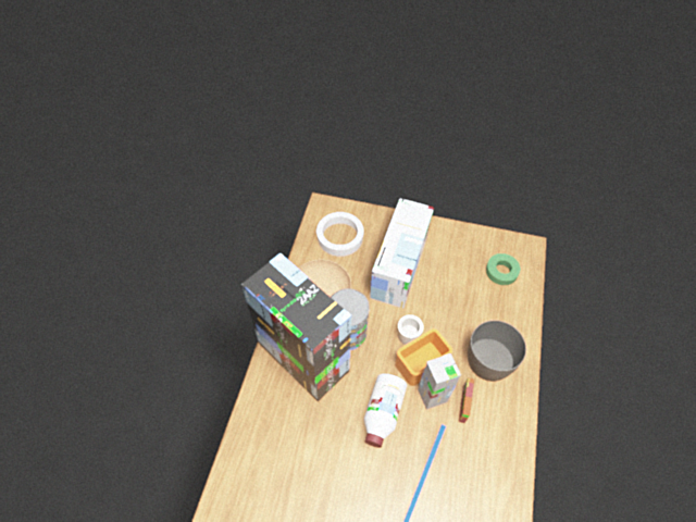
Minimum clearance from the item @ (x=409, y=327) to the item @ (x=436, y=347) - 0.8 cm
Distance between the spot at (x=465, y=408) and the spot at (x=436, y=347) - 13.6 cm
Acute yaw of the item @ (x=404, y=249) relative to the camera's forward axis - 18 deg
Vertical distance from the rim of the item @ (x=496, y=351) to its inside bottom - 6.4 cm
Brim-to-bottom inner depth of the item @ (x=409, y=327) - 3.1 cm
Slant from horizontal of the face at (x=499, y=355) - 0 deg
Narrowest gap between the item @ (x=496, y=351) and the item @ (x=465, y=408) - 2.2 cm
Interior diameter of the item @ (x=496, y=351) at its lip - 9.4 cm
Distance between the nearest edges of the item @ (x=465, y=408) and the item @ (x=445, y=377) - 2.3 cm
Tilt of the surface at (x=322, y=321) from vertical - 90 deg
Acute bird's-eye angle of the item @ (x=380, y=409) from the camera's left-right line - 72 deg
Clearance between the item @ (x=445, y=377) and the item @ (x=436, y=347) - 1.0 cm
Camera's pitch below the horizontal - 57 deg
